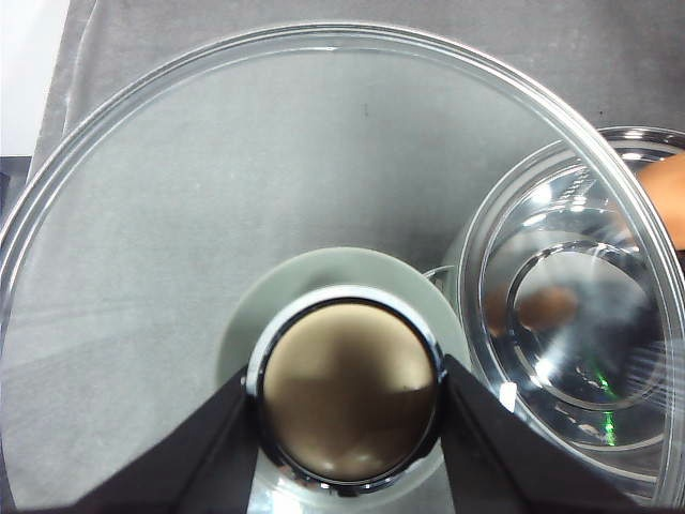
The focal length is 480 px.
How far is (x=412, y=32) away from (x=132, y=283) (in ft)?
1.355

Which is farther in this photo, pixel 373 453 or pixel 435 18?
pixel 435 18

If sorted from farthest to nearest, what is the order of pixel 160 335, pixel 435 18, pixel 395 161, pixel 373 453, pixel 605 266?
pixel 435 18 > pixel 395 161 > pixel 160 335 > pixel 605 266 > pixel 373 453

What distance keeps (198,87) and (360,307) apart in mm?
512

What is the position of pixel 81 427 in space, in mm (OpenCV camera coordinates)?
(-246, 154, 439)

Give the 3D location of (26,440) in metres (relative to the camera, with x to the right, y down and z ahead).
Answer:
(-0.297, 0.166, 0.438)

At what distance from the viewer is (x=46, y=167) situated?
154 millimetres

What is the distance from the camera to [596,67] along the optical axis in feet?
1.694

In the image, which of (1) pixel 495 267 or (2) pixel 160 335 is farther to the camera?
(2) pixel 160 335

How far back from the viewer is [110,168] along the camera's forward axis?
1.705ft

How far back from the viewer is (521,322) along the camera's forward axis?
41.1 cm

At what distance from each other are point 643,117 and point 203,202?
1.497 feet

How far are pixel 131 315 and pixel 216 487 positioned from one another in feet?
1.387

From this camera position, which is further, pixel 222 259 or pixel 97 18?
pixel 97 18

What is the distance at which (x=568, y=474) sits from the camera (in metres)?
0.075

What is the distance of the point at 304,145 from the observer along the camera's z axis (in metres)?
0.513

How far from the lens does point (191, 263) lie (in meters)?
0.481

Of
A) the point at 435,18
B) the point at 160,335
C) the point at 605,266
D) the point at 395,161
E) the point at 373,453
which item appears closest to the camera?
the point at 373,453

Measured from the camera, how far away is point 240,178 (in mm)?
507

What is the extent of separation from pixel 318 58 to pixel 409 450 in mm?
517

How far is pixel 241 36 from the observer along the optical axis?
157mm

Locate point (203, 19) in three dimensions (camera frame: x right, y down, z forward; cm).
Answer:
(-17.8, -27.7, 57.3)

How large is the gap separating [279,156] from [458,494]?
44.5cm
